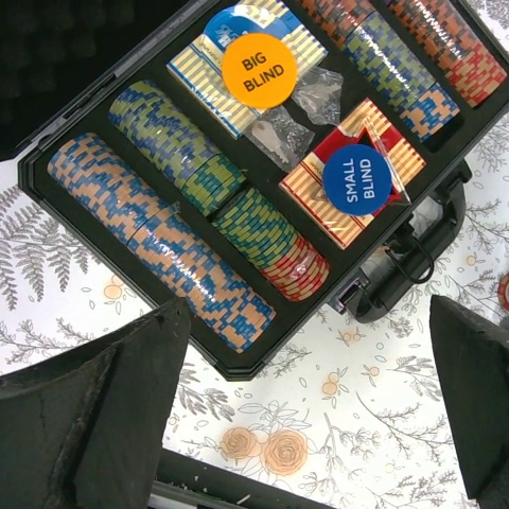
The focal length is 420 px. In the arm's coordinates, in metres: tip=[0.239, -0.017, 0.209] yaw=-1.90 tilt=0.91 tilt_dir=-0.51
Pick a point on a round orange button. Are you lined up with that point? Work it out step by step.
Round orange button: at (259, 68)
Where the gripper would land if it went straight down: (265, 288)
Error right in the image ~ -0.007 m
Error up in the image ~ 0.144 m
Image right, in the arm's axes = (cos(yaw), sin(yaw)) = (cos(-1.90), sin(-1.90)) = (-0.323, -0.946)
Image up, in the arm's axes = (-sin(yaw), cos(yaw)) = (0.946, -0.323)
Move = error right * image right + error up * image up = -0.007 * (-0.323, -0.946) + 0.144 * (0.946, -0.323) = (0.138, -0.040) m
New position = tip + move = (0.239, -0.017) + (0.138, -0.040) = (0.377, -0.057) m
Distance to move = sqrt(0.138**2 + (-0.040)**2) = 0.144 m
Lined up (within 0.02 m)? 0.144 >= 0.02, so no
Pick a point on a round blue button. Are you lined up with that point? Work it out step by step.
Round blue button: at (357, 179)
Where the gripper would land if it went straight down: (265, 288)
Error right in the image ~ 0.060 m
Error up in the image ~ 0.073 m
Image right, in the arm's axes = (cos(yaw), sin(yaw)) = (cos(-1.90), sin(-1.90)) = (-0.323, -0.946)
Image up, in the arm's axes = (-sin(yaw), cos(yaw)) = (0.946, -0.323)
Move = error right * image right + error up * image up = 0.060 * (-0.323, -0.946) + 0.073 * (0.946, -0.323) = (0.050, -0.080) m
New position = tip + move = (0.239, -0.017) + (0.050, -0.080) = (0.289, -0.097) m
Distance to move = sqrt(0.050**2 + (-0.080)**2) = 0.094 m
Lined up (within 0.02 m)? 0.094 >= 0.02, so no
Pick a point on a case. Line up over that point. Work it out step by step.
Case: at (49, 90)
Where the gripper would land if it went straight down: (265, 288)
Error right in the image ~ -0.135 m
Error up in the image ~ 0.125 m
Image right, in the arm's axes = (cos(yaw), sin(yaw)) = (cos(-1.90), sin(-1.90)) = (-0.323, -0.946)
Image up, in the arm's axes = (-sin(yaw), cos(yaw)) = (0.946, -0.323)
Move = error right * image right + error up * image up = -0.135 * (-0.323, -0.946) + 0.125 * (0.946, -0.323) = (0.162, 0.087) m
New position = tip + move = (0.239, -0.017) + (0.162, 0.087) = (0.401, 0.070) m
Distance to move = sqrt(0.162**2 + 0.087**2) = 0.184 m
Lined up already (within 0.02 m)? 0.184 >= 0.02, so no
